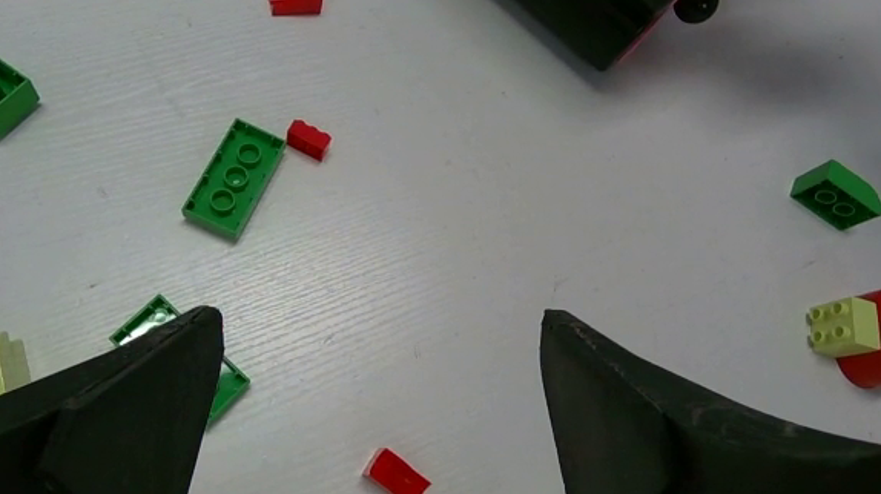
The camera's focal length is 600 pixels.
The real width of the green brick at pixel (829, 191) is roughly 38 millimeters.
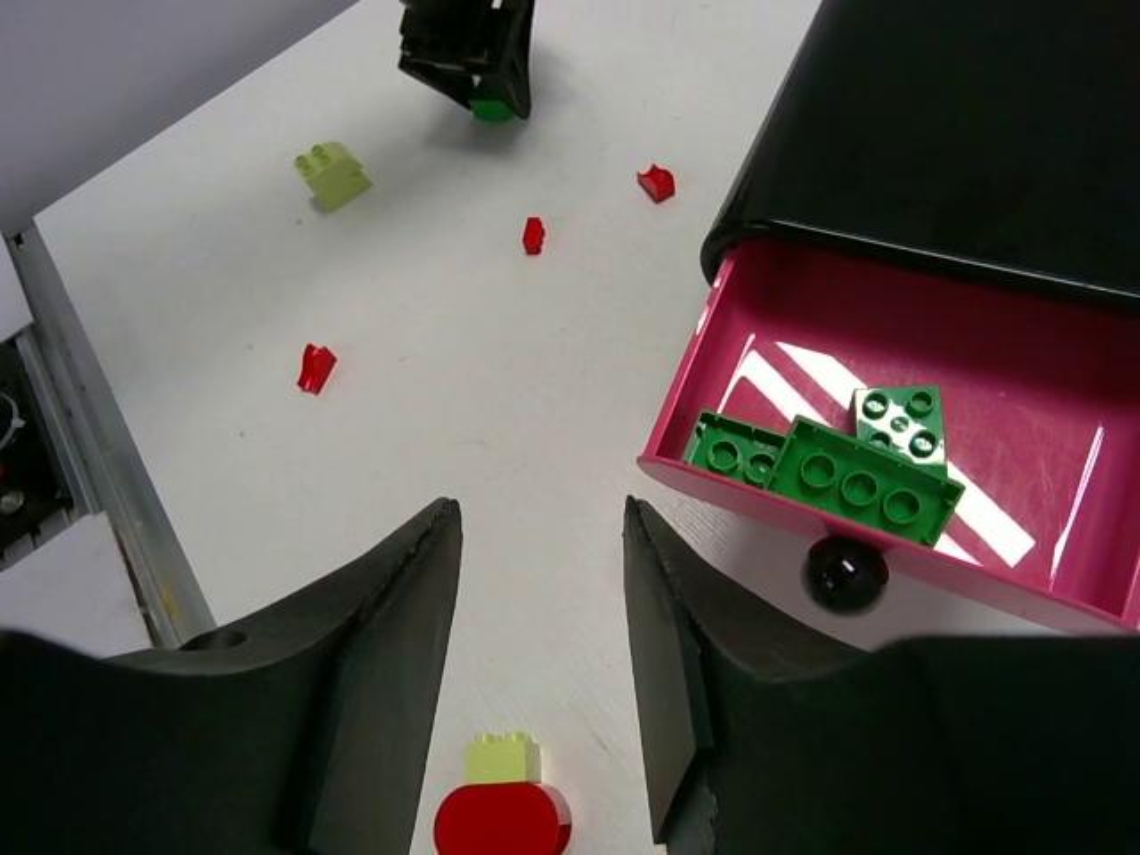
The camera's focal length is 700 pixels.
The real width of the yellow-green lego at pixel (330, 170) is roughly 44 millimeters.
